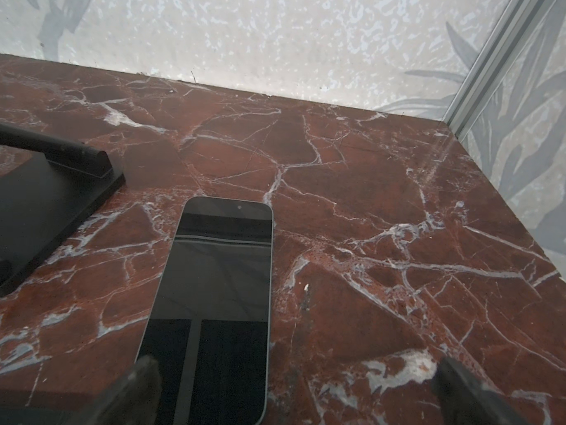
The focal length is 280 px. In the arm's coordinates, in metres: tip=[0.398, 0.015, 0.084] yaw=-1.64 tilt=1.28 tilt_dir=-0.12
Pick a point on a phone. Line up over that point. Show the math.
Phone: at (208, 324)
Spot straight below the gripper: (269, 424)
Gap right in the picture ≈ -0.039 m
Gap up in the picture ≈ 0.044 m
Picture right, in the arm's axes = (cos(yaw), sin(yaw)) = (cos(-1.64), sin(-1.64)) = (-0.069, -0.998)
Picture up, in the arm's axes = (-sin(yaw), cos(yaw)) = (0.998, -0.069)
Move = gap right × picture right + gap up × picture up = -0.039 × (-0.069, -0.998) + 0.044 × (0.998, -0.069) = (0.047, 0.036) m
New position = tip + move = (0.398, 0.015) + (0.047, 0.036) = (0.445, 0.051) m
Distance to move = √(0.047² + 0.036²) = 0.059 m
Lined up to begin with (within 0.02 m)? 0.059 ≥ 0.02, so no
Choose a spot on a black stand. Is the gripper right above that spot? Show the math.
Black stand: at (38, 202)
Spot straight below the gripper: (269, 424)
Gap right in the picture ≈ -0.174 m
Gap up in the picture ≈ 0.118 m
Picture right, in the arm's axes = (cos(yaw), sin(yaw)) = (cos(-1.64), sin(-1.64)) = (-0.069, -0.998)
Picture up, in the arm's axes = (-sin(yaw), cos(yaw)) = (0.998, -0.069)
Move = gap right × picture right + gap up × picture up = -0.174 × (-0.069, -0.998) + 0.118 × (0.998, -0.069) = (0.130, 0.166) m
New position = tip + move = (0.398, 0.015) + (0.130, 0.166) = (0.528, 0.181) m
Distance to move = √(0.130² + 0.166²) = 0.211 m
Lined up (within 0.02 m)? 0.211 ≥ 0.02, so no
